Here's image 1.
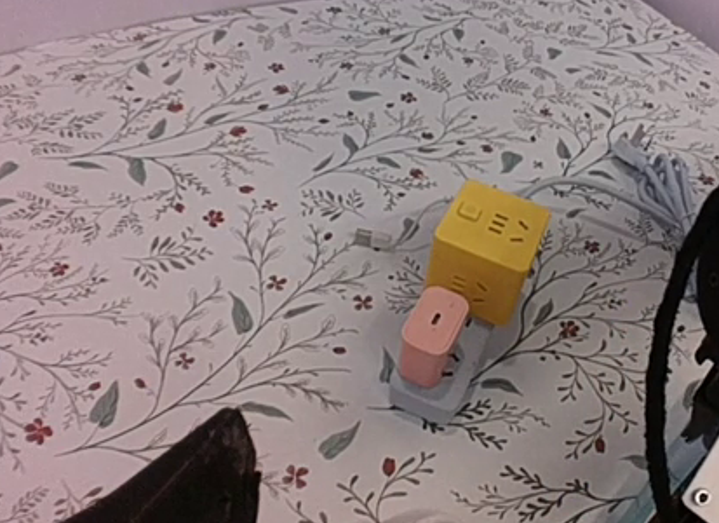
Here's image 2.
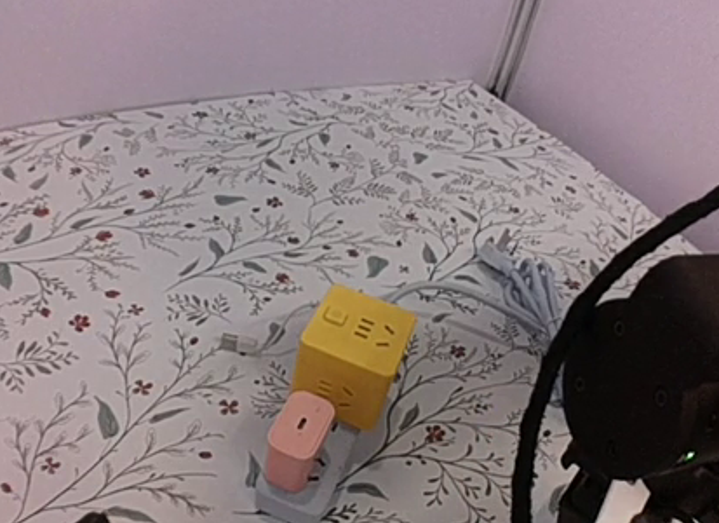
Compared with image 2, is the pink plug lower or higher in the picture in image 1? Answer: Higher.
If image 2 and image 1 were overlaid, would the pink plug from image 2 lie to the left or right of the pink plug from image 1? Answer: Left.
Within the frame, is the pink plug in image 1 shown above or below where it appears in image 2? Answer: Above.
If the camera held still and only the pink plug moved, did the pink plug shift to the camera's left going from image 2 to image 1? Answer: No.
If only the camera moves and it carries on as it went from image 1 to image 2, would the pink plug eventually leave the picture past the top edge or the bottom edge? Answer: The bottom edge.
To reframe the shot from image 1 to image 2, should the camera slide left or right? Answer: Right.
